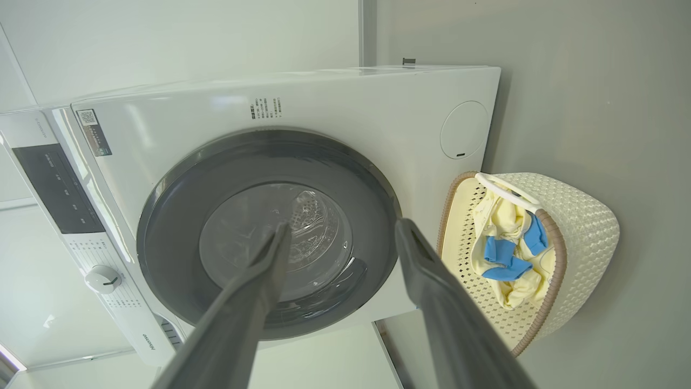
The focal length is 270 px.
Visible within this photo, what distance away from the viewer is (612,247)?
33.5cm

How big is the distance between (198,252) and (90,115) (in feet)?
0.86

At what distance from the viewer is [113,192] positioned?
392 mm

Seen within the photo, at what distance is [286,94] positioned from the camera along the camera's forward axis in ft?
1.28

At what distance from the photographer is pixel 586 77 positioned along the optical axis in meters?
0.36

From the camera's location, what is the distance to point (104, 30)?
760 mm

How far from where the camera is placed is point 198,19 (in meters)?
0.82

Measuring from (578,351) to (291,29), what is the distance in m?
1.10

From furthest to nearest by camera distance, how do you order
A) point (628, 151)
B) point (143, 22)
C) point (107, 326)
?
point (107, 326) > point (143, 22) > point (628, 151)

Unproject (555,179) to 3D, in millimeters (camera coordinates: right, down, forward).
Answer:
(332, -22, 415)

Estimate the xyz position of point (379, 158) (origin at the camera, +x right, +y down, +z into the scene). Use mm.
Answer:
(62, -63, 475)

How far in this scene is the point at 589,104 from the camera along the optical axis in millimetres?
360

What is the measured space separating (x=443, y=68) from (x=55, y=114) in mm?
566

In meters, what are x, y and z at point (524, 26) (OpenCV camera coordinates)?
(0.303, -0.282, 0.438)

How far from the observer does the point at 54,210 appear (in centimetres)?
38.4

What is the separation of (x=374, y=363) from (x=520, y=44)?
1290 mm

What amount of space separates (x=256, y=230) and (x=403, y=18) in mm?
780

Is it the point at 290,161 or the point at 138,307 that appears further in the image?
the point at 138,307

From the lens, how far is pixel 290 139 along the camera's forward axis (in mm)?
382

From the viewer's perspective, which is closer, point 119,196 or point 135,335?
point 119,196

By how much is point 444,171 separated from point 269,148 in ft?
1.10

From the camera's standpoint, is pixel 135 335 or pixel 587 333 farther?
pixel 135 335

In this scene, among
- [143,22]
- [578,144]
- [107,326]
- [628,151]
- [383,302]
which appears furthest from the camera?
[107,326]
